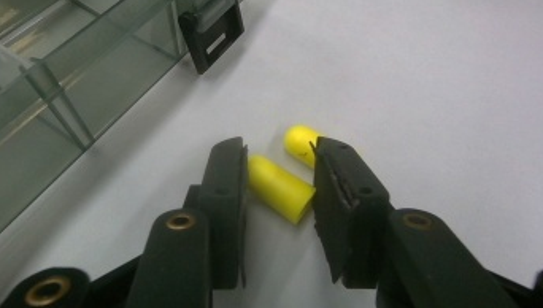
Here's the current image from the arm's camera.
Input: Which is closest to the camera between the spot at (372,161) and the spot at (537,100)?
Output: the spot at (372,161)
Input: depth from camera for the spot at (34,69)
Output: 7 centimetres
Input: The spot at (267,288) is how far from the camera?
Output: 10 centimetres
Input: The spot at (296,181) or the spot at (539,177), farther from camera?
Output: the spot at (539,177)
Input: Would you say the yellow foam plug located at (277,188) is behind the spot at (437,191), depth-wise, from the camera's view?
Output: no
